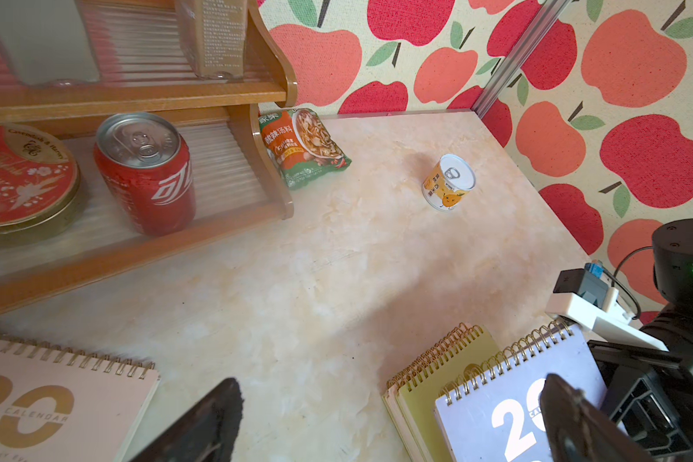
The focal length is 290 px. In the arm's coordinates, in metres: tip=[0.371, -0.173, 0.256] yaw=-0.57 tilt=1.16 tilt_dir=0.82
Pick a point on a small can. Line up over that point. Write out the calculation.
Small can: at (142, 153)
Going straight down, the gripper lands at: (283, 439)
Error right in the image ≈ -0.161 m
Error up in the image ≈ 0.166 m
Image right, in the arm's axes = (cos(yaw), sin(yaw)) = (cos(-0.57), sin(-0.57)) = (0.842, -0.540)
Image up, in the arm's axes = (-sin(yaw), cos(yaw)) = (0.540, 0.842)
Move = error right × image right + error up × image up = -0.161 × (0.842, -0.540) + 0.166 × (0.540, 0.842) = (-0.046, 0.227) m
Target = tip + move = (0.371, -0.173) + (-0.046, 0.227) = (0.325, 0.054) m
Length of the move = √((-0.046)² + 0.227²) = 0.232 m
Lined up before moving (within 0.02 m)? 0.232 ≥ 0.02, so no
